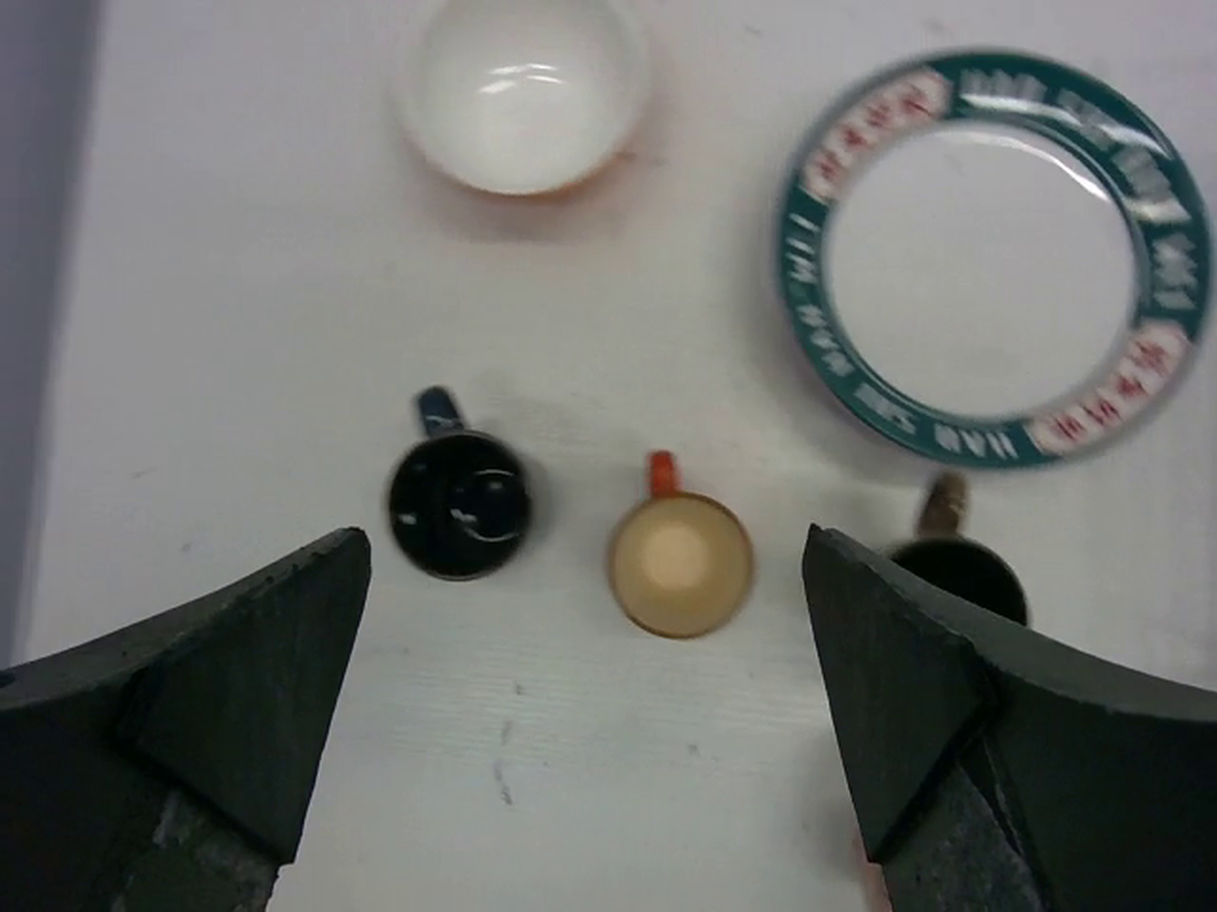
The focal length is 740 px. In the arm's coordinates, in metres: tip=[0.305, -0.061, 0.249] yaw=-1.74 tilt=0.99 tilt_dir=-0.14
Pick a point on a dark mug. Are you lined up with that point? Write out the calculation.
Dark mug: pixel (459, 493)
Going straight down, the gripper lands at: (615, 579)
Gap right in the picture ~ -0.080 m
Gap up in the picture ~ 0.043 m
Picture right, in the arm's axes = (cos(yaw), sin(yaw)) = (cos(-1.74), sin(-1.74)) = (-0.168, -0.986)
Picture up, in the arm's axes = (-sin(yaw), cos(yaw)) = (0.986, -0.168)
Move = gap right * picture right + gap up * picture up = -0.080 * (-0.168, -0.986) + 0.043 * (0.986, -0.168) = (0.056, 0.072) m
Goal = tip + move = (0.305, -0.061) + (0.056, 0.072) = (0.361, 0.011) m
Length of the move = sqrt(0.056**2 + 0.072**2) = 0.091 m
Lined up (within 0.02 m)? 0.091 >= 0.02, so no
